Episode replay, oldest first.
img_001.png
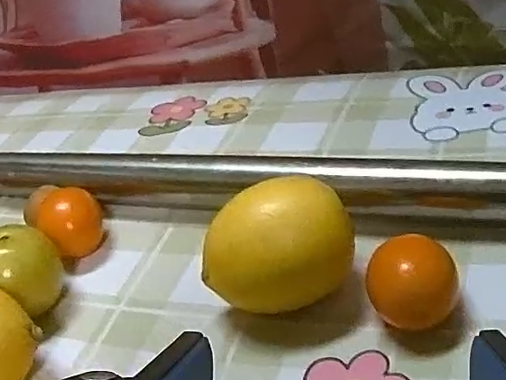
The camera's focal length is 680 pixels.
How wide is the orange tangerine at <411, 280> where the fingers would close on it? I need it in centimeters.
3.6

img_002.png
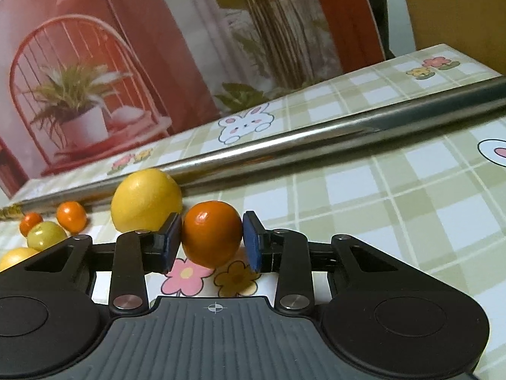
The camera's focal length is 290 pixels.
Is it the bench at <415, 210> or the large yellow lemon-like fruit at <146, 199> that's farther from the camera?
large yellow lemon-like fruit

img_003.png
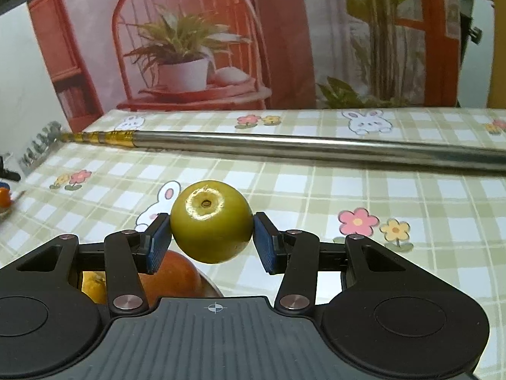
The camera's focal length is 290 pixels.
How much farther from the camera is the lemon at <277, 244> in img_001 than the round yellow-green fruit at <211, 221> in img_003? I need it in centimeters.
13.4

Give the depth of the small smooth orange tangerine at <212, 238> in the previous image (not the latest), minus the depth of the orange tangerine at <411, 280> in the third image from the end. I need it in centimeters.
-12.5

